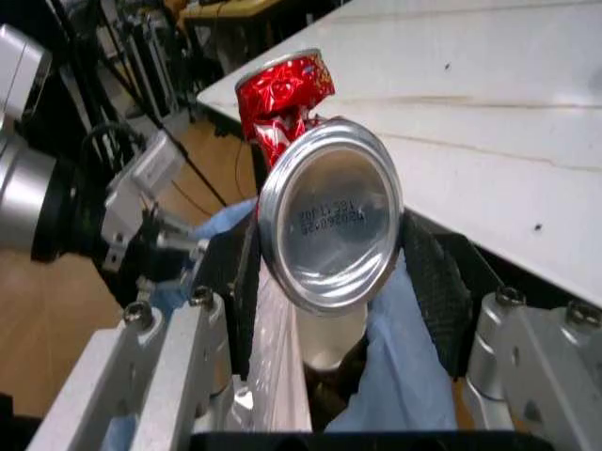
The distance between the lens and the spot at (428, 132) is 36.7 centimeters.
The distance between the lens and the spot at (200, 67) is 230.4 centimeters.
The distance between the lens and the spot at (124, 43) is 256.0 centimeters.
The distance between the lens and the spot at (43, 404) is 114.9 centimeters.
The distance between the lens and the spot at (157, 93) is 273.0 centimeters.
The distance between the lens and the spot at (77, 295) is 152.1 centimeters.
